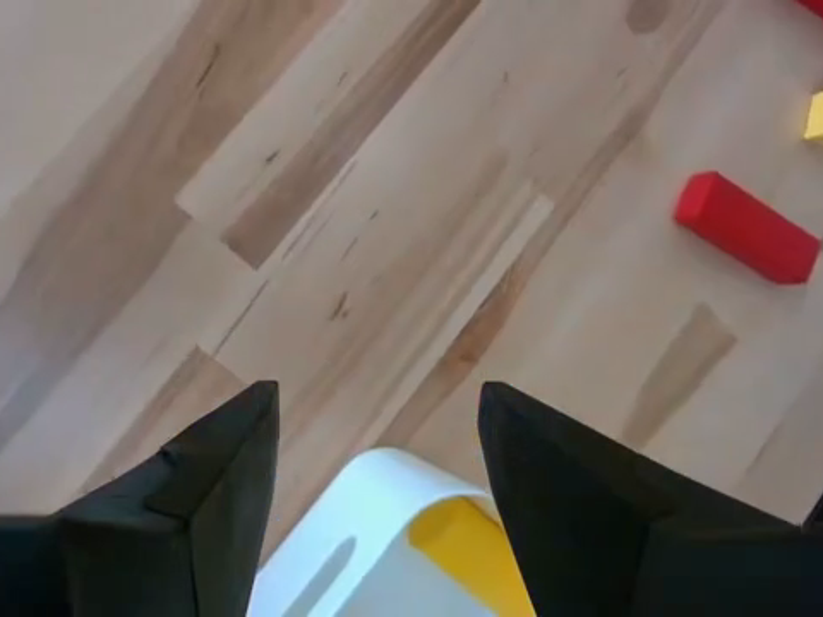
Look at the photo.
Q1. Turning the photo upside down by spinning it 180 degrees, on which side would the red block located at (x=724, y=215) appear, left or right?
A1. Left

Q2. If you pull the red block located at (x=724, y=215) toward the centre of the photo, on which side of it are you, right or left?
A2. Left

